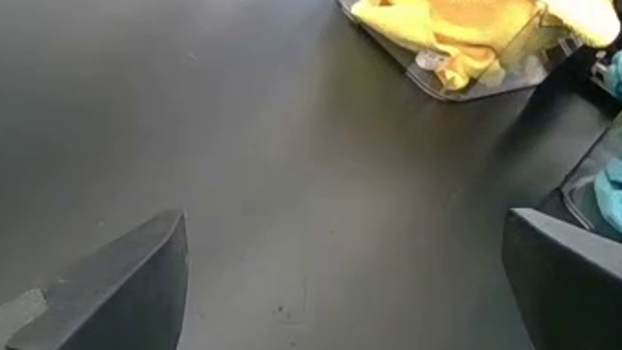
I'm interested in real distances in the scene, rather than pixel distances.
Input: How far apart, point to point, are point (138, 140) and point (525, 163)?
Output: approx. 0.328 m
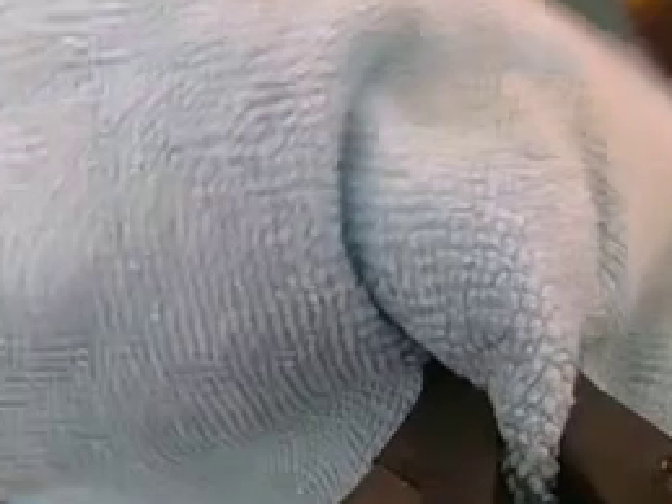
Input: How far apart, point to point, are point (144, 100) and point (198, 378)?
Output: approx. 0.035 m
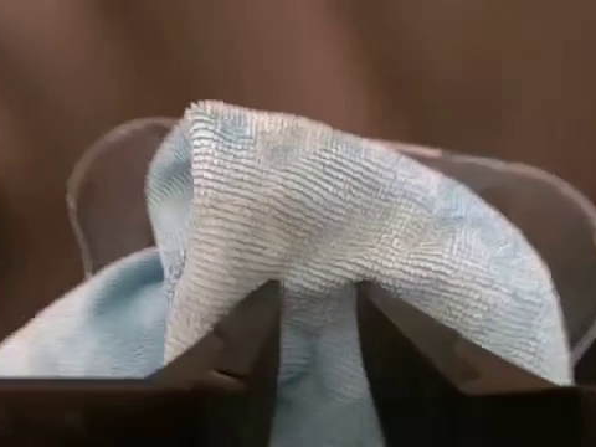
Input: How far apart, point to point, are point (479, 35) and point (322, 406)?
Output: approx. 0.228 m
